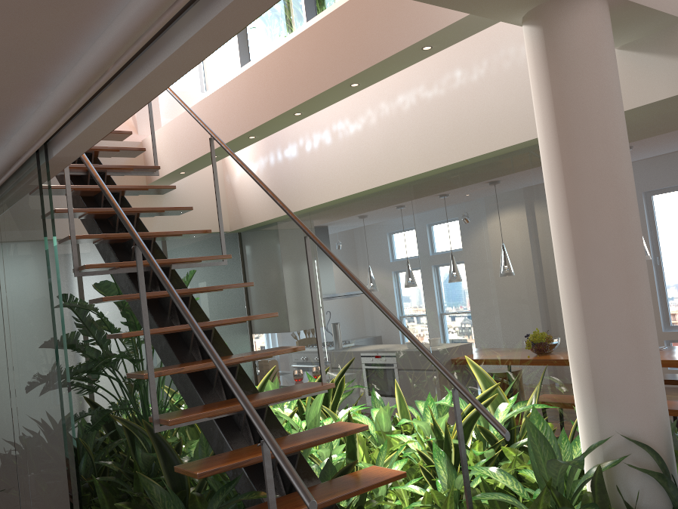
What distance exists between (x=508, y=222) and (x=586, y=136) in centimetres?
148

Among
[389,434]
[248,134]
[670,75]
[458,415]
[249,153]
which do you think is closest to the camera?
[458,415]

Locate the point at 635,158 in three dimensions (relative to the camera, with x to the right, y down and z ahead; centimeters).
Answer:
(288, -94, 649)

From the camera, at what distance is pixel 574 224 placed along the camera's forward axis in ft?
8.20

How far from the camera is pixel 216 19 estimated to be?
5.36 feet

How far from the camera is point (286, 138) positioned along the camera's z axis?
17.9 ft

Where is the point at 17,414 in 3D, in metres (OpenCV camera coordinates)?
(-1.58, 0.79, 3.30)

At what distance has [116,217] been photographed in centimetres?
369

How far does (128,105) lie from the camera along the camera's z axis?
222cm

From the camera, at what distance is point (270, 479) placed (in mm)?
1895

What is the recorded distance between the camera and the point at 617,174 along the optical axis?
247 cm

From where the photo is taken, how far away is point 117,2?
1.65 meters

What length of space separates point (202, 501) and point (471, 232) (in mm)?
2218

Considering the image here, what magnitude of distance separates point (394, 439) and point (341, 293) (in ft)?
5.29

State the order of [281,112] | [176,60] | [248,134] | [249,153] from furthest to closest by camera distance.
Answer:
[249,153] > [248,134] > [281,112] > [176,60]

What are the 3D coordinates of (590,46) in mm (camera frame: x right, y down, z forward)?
(935, -775, 2485)

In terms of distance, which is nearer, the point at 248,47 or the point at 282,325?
the point at 282,325

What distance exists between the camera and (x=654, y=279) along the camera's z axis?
794 cm

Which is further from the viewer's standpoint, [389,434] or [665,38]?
[389,434]

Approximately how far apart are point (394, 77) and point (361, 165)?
0.66 meters

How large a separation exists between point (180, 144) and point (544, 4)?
3.40 m

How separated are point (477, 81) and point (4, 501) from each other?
353 centimetres

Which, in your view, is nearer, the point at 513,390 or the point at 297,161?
the point at 513,390
